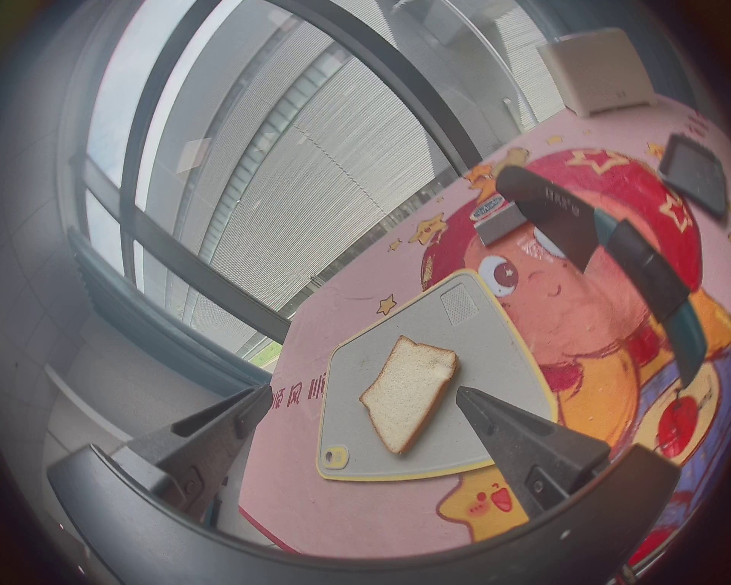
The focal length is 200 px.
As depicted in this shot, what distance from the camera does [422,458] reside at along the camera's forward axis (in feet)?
0.44

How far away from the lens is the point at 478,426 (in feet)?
0.24

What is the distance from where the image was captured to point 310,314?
0.53 m

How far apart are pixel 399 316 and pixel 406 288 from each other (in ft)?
0.17

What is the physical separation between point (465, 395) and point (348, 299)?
34.0 centimetres

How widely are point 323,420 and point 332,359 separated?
0.10m

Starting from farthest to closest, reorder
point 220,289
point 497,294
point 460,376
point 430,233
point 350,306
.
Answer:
point 220,289, point 350,306, point 430,233, point 497,294, point 460,376

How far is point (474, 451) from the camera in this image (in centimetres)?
11.1

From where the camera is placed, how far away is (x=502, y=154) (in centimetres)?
30.4

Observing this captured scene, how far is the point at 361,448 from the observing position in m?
0.18

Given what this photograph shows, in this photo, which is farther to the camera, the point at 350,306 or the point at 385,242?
the point at 385,242

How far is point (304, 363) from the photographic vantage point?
383 millimetres

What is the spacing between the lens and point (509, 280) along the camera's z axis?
0.18 metres

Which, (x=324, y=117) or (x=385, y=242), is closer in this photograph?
(x=385, y=242)

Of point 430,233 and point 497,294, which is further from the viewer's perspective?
point 430,233

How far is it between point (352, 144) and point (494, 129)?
567 millimetres

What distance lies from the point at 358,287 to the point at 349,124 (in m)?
0.56

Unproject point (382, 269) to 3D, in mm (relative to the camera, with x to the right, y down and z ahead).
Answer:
(33, -45, 383)

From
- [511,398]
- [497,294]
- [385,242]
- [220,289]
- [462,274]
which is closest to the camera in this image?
[511,398]

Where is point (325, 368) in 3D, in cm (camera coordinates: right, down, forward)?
(-6.7, 12.8, 32.0)

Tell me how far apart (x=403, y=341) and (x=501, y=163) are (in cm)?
38.1

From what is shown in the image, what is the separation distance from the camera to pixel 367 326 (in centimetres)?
30.8

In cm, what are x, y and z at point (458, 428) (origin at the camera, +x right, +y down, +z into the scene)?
(7.3, 10.7, 13.0)
